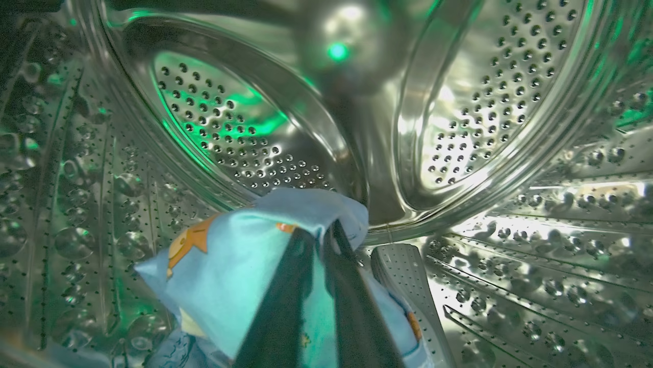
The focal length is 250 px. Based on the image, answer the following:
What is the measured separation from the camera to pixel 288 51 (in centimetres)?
21.6

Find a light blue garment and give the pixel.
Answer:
(229, 266)

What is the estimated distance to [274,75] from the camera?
0.231 m

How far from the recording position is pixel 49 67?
0.599 ft
